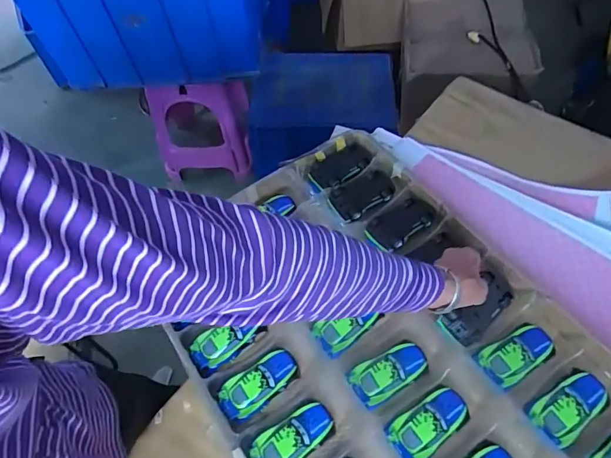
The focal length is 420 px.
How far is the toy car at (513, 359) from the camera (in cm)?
56.0
